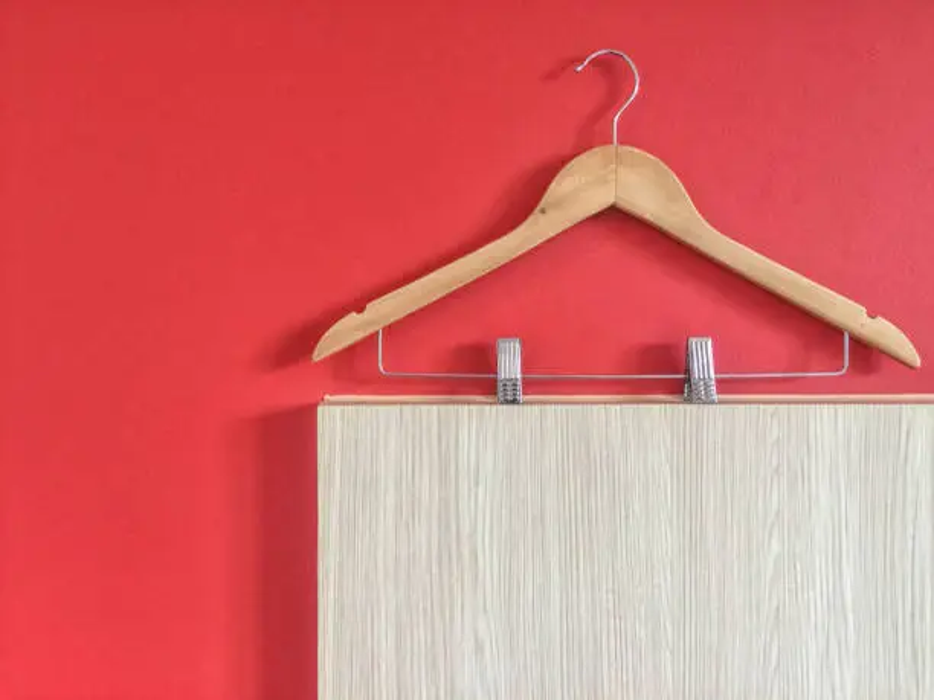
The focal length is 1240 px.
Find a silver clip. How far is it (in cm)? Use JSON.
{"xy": [508, 371], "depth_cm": 89.8}
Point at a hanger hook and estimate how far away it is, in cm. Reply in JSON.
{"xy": [634, 87], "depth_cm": 92.8}
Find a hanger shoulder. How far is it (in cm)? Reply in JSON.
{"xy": [763, 272], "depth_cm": 88.8}
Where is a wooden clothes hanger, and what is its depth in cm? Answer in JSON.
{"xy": [647, 205], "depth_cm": 89.7}
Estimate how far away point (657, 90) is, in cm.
93.0
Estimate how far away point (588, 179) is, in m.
0.902
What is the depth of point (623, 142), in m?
0.930
